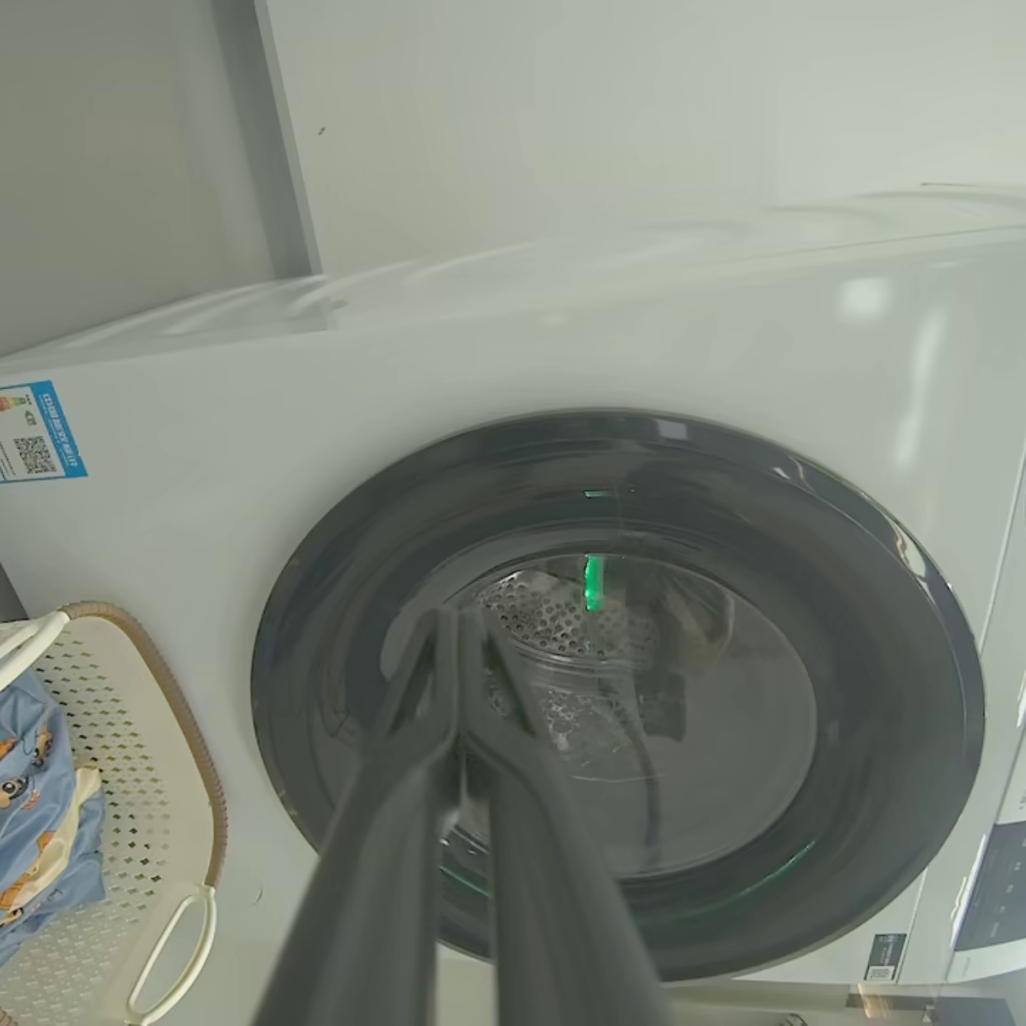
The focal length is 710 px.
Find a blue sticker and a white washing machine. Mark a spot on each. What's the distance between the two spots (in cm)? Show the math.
Blue sticker: at (3, 422), depth ≈ 46.2 cm
White washing machine: at (807, 453), depth ≈ 37.6 cm
Offset across the image ≈ 48.1 cm
Depth offset = 46.2 - 37.6 = 8.6 cm
Total distance = sqrt(offset across the image^2 + depth offset^2) = sqrt(48.1^2 + 8.6^2) = 48.9 cm
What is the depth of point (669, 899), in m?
0.53
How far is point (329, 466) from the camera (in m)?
0.43
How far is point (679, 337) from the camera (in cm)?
36.6
